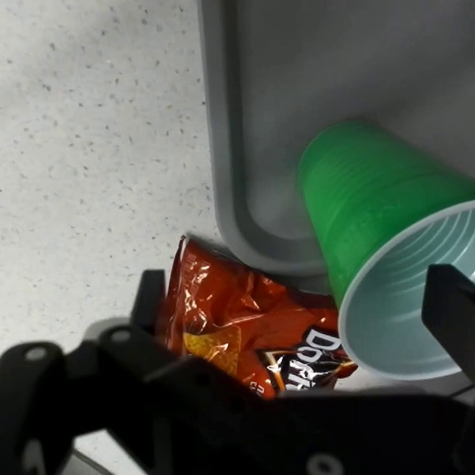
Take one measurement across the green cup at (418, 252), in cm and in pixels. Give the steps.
Real span: about 8.6 cm
Endpoints: (365, 368), (457, 171)
Span in the image = sqrt((457 - 365)^2 + (368 - 171)^2) = 217 px
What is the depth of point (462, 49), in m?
0.255
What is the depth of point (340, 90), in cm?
25.9
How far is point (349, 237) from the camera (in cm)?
18.8
